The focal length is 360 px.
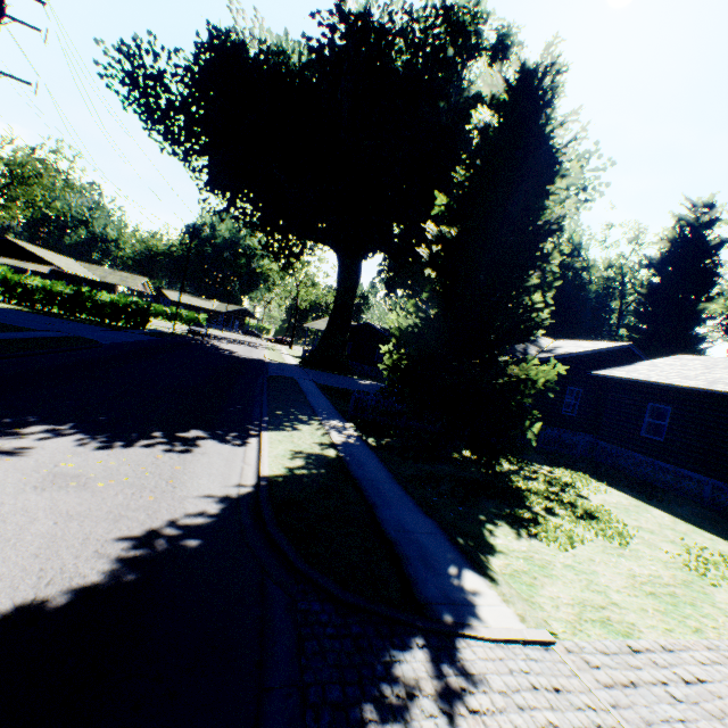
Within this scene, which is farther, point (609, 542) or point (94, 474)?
point (609, 542)

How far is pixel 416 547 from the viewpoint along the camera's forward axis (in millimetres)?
5879

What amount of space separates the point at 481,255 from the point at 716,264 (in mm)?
36741

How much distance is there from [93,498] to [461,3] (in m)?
48.7

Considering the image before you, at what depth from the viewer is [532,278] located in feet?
36.3

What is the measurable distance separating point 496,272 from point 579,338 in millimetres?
39598

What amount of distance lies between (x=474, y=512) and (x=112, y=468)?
737 cm

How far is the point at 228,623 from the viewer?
3.69 metres

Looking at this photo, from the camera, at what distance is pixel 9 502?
4.86m

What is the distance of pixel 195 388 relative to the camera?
14.7 meters

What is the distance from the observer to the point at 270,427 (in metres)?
11.1

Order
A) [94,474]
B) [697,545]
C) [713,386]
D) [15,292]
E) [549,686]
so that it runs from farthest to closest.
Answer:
[15,292] → [713,386] → [697,545] → [94,474] → [549,686]

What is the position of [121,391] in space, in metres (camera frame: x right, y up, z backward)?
(-7.78, -0.89, -11.66)

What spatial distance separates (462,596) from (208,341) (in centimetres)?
4165

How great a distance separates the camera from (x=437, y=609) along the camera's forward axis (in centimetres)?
450

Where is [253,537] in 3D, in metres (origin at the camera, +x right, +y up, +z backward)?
(-1.61, -2.52, -5.28)

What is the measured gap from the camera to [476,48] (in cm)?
3475

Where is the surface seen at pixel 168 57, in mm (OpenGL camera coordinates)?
(-15810, 24845, -29500)

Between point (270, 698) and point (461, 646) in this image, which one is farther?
point (461, 646)

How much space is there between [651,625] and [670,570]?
9.73 ft

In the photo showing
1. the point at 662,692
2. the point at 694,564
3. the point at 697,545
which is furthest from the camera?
the point at 697,545

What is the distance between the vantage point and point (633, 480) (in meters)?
16.2

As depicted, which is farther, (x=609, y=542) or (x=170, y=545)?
(x=609, y=542)
